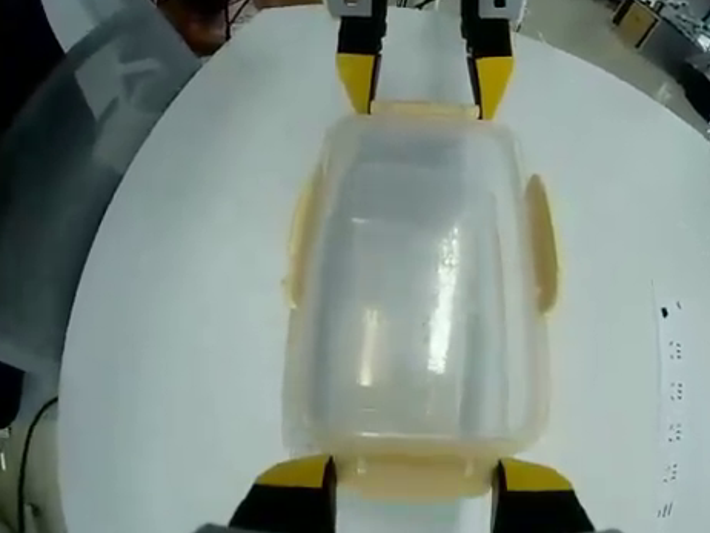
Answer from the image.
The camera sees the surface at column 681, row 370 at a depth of 0.187 m.
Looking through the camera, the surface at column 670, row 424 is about 0.166 m away.
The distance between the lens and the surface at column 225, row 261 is 0.239 m.
